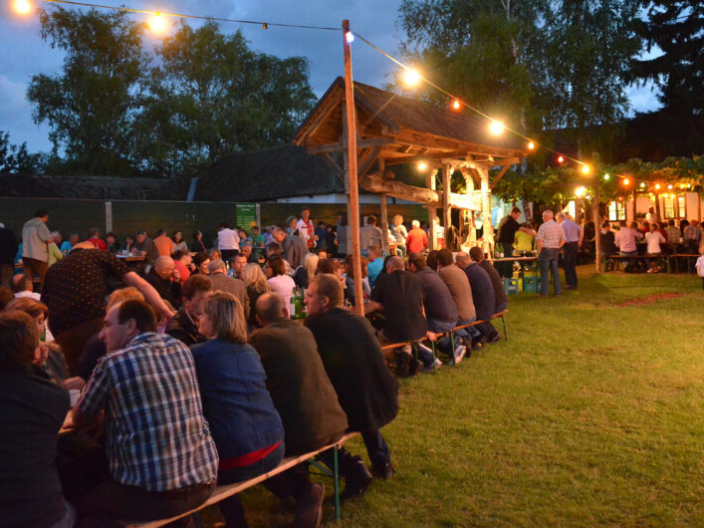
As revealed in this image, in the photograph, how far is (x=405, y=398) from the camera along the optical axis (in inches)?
243

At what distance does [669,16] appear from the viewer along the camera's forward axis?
2672cm

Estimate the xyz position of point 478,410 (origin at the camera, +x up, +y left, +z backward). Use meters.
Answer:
(-1.28, -1.11, -5.71)

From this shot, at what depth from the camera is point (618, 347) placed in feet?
26.6

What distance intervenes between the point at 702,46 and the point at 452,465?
27.6m

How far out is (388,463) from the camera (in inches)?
173

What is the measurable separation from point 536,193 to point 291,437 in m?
17.7

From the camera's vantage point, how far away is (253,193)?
93.8 ft

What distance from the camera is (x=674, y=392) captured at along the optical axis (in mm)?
6029

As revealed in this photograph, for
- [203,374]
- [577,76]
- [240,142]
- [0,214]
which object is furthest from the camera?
[240,142]

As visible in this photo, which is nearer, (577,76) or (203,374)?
(203,374)

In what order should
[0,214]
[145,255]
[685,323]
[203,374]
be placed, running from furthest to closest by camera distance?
[0,214]
[145,255]
[685,323]
[203,374]

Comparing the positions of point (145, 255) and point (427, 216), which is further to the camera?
point (427, 216)

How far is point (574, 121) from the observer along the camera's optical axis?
25.5 meters

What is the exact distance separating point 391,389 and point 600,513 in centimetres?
142

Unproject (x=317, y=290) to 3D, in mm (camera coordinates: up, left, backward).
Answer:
(-172, 226, -4267)

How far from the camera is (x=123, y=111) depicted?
35038 millimetres

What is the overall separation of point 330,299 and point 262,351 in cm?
76

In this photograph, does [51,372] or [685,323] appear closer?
[51,372]

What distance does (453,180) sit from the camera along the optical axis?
949 inches

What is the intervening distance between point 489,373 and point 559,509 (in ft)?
10.7

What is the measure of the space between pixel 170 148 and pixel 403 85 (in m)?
14.5

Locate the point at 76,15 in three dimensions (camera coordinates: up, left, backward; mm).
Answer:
(12550, 13928, -33388)
